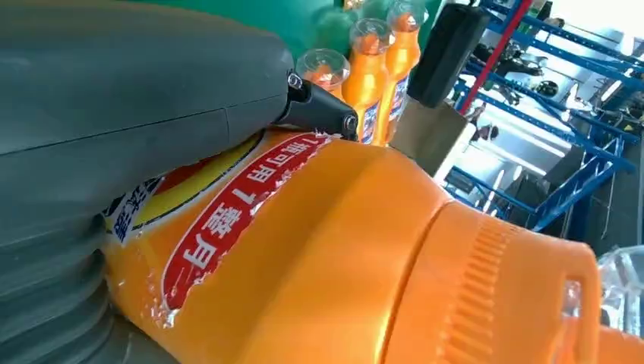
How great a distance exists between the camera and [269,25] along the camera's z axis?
1.056 feet

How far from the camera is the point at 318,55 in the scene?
392 mm

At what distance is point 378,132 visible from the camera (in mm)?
655

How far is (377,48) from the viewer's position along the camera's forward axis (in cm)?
45.8

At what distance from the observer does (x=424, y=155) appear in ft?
3.393

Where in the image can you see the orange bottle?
(364, 258)
